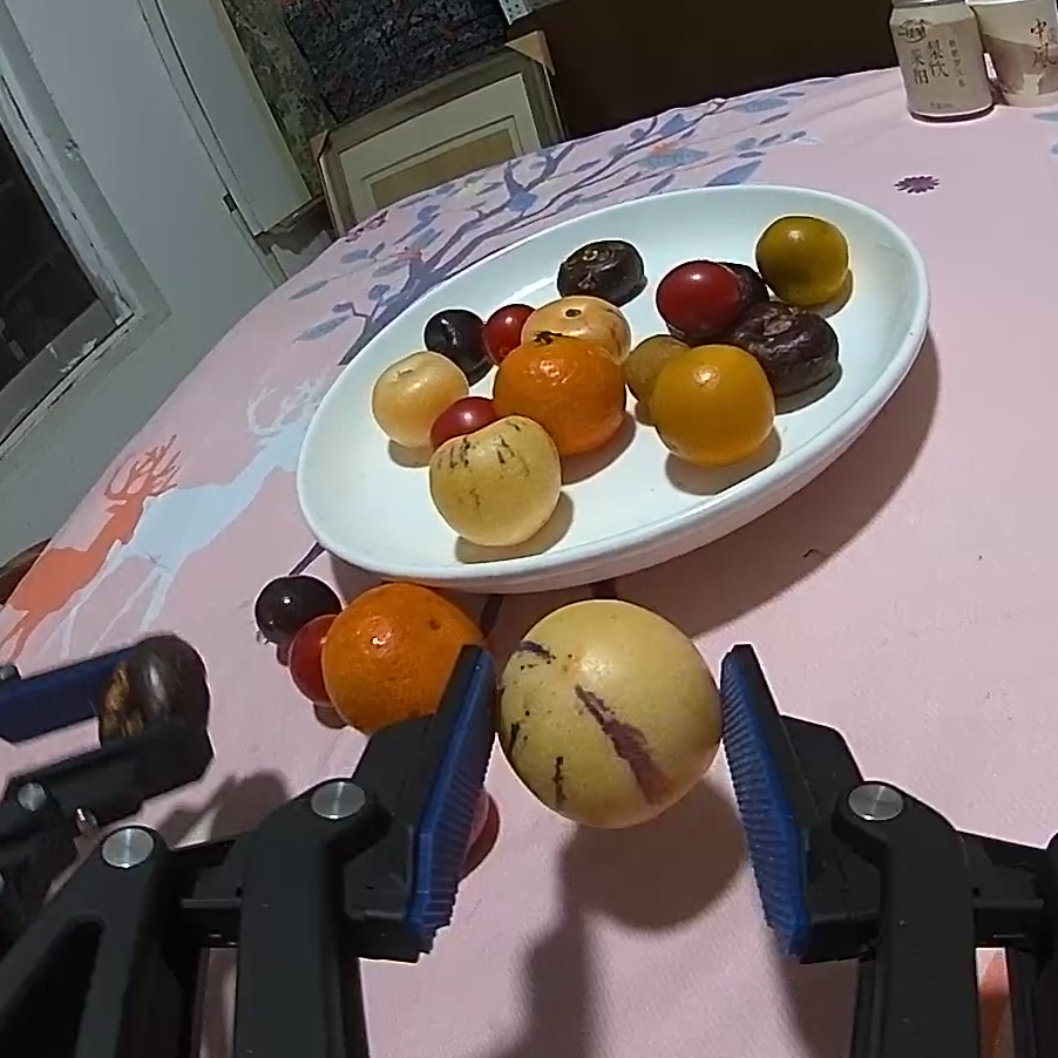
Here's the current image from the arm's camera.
the red tomato at (x=699, y=299) width across = 3.0cm
front-most of the paper cup, the red tomato at (x=699, y=299) = the red tomato
far object the dark chestnut at (x=797, y=347) vs the white plate = the dark chestnut
